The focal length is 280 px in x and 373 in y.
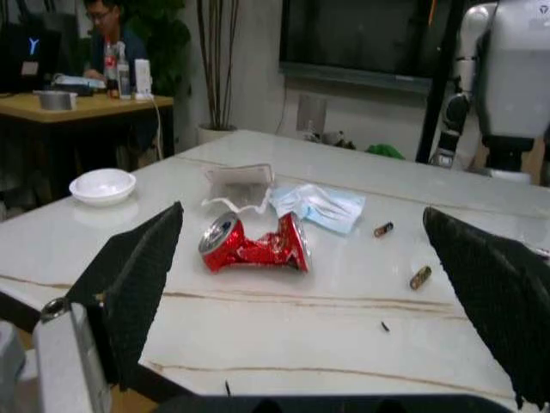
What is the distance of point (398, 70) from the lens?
2.112 meters

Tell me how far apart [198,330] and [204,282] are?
5.7cm

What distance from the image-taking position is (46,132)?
106.5cm

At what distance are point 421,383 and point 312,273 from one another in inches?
5.51

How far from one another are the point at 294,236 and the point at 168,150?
1.597 meters

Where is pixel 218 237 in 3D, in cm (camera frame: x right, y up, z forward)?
(-6.3, -2.6, 31.6)

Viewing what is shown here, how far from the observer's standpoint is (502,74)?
0.784 m

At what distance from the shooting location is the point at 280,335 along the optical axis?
0.252 metres

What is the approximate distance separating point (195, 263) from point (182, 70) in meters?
2.844

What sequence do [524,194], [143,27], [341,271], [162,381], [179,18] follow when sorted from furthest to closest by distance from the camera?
[179,18] → [143,27] → [524,194] → [341,271] → [162,381]

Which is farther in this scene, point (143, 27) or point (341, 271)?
point (143, 27)

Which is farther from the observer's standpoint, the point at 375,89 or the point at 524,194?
the point at 375,89

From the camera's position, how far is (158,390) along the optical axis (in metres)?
0.219

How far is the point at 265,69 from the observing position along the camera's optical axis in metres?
2.543

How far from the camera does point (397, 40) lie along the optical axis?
6.782ft

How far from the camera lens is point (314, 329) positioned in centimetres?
26.2

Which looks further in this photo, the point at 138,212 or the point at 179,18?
the point at 179,18

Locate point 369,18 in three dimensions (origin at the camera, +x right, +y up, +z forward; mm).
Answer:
(720, 1065, 2093)

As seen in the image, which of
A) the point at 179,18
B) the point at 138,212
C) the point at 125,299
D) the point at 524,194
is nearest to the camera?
the point at 125,299

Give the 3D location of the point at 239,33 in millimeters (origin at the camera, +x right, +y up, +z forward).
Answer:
(-317, 1194, 2547)

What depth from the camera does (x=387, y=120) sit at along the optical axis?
232.0cm

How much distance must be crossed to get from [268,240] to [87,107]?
1.291 meters

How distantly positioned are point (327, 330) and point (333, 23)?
2279 millimetres
